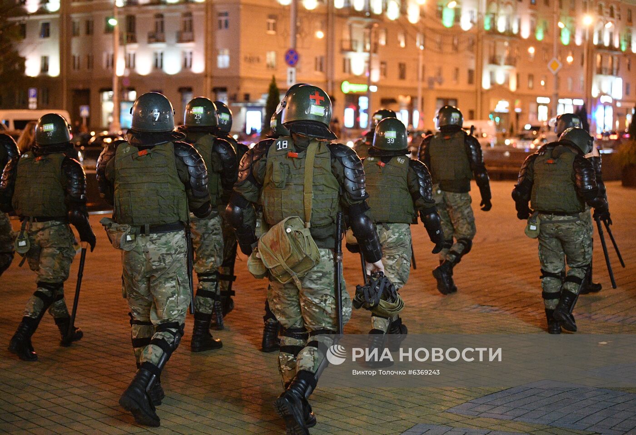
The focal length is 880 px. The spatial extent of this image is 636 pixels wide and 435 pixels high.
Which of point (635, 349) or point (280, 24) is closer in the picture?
point (635, 349)

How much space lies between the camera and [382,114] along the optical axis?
1153 cm

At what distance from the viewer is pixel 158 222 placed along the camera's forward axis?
5.86 m

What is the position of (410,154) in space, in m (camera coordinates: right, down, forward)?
(0.86, -0.58, 8.14)

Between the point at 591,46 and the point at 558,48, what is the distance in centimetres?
299

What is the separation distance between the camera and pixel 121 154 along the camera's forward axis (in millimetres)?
5895

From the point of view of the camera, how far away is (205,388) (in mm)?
6332

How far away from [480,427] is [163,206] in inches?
98.5

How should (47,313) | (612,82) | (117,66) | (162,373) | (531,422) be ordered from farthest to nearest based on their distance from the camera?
(612,82) > (117,66) > (47,313) > (162,373) > (531,422)

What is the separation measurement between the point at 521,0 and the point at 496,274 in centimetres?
6232

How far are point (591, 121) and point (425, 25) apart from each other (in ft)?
53.2

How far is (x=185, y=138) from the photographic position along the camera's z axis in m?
6.39

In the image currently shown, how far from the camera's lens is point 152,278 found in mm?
5863

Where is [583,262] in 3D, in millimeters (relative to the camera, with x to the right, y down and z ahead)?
(2529, 424, 8336)

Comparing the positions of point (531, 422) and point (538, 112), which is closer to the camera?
point (531, 422)

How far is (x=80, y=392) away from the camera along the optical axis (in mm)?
6188

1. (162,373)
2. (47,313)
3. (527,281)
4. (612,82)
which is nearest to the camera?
(162,373)

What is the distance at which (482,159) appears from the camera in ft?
34.6

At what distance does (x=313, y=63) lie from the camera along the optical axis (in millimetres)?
55875

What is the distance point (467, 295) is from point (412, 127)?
4745 cm

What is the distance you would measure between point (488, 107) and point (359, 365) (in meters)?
61.8

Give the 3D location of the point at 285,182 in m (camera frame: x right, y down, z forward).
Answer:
(-0.20, -0.21, 5.43)

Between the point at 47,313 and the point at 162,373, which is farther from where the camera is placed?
the point at 47,313
